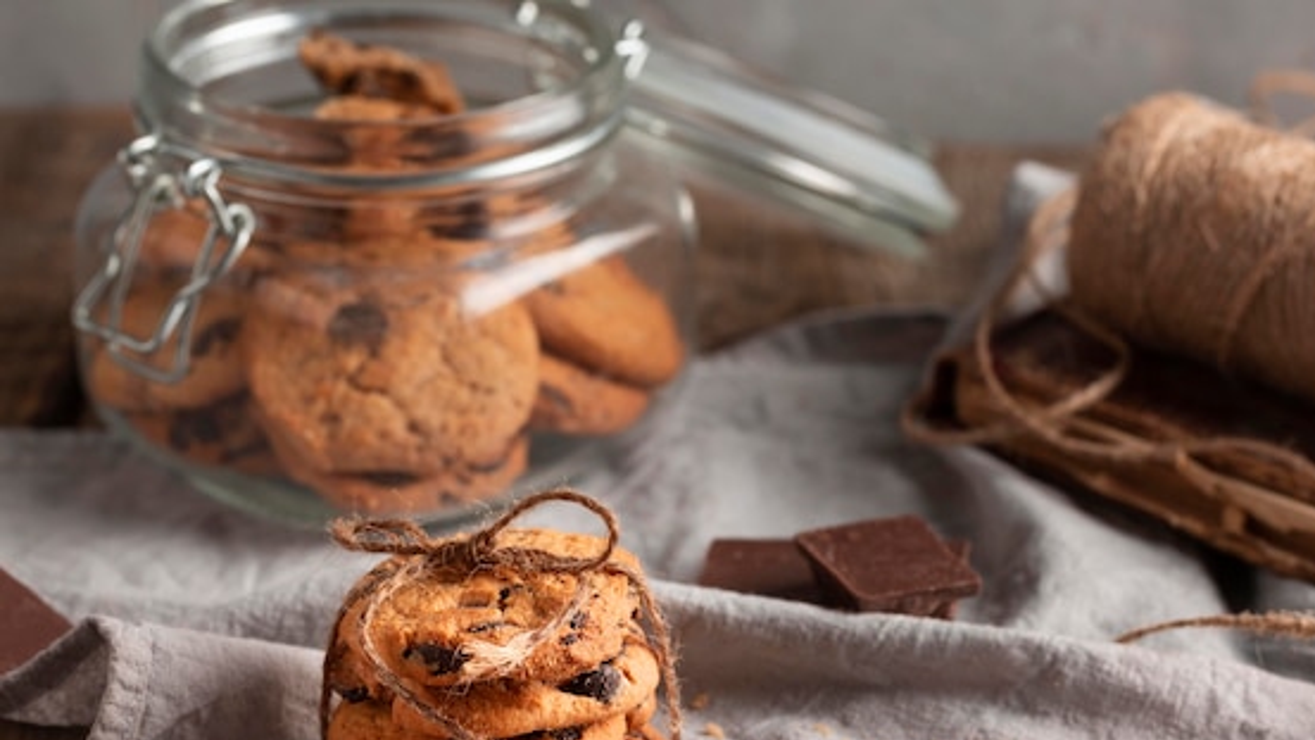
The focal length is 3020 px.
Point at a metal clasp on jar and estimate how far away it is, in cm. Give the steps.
Location: (127, 239)
Edges: (131, 370), (189, 153)
Size in pixels = sqrt((189 - 131)^2 + (370 - 153)^2) = 225 px
Physical size: about 4.9 cm
Depth = focal length * physical size / size in pixels = 3020 * 4.9 / 225 = 65.8 cm
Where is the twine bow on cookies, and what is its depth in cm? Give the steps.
Location: (526, 641)
Edges: (336, 541), (674, 665)
Size in pixels = sqrt((674 - 336)^2 + (665 - 541)^2) = 360 px
Physical size: about 6.6 cm
Depth = focal length * physical size / size in pixels = 3020 * 6.6 / 360 = 55.4 cm
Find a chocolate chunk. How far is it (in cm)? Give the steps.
Location: (888, 567)
Edges: (797, 546), (980, 581)
Size in pixels = sqrt((980 - 797)^2 + (581 - 546)^2) = 186 px
Physical size: about 3.9 cm
Depth = focal length * physical size / size in pixels = 3020 * 3.9 / 186 = 63.3 cm
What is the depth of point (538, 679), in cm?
54.8
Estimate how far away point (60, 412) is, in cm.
74.0
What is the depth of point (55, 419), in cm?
73.7
